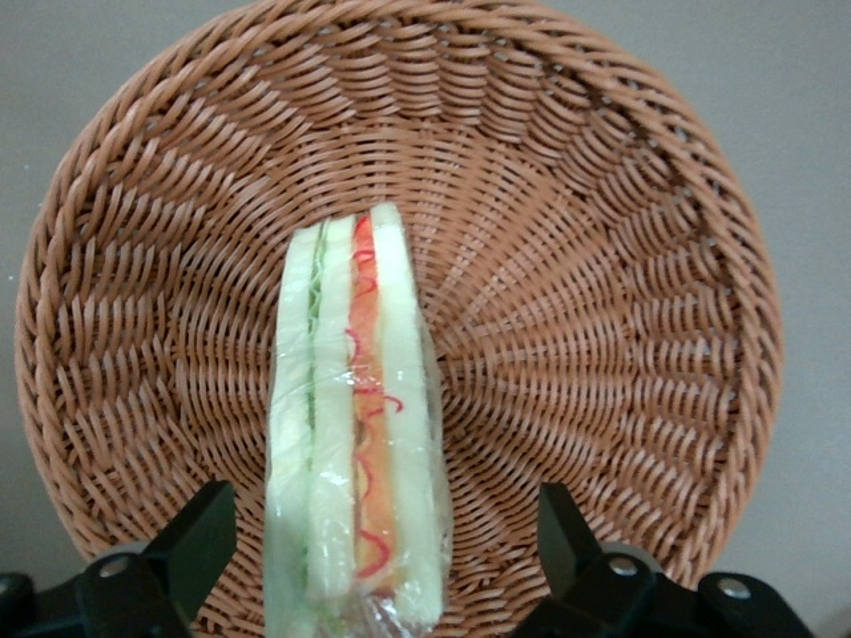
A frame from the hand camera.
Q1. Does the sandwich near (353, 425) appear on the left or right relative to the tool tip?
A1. Left.

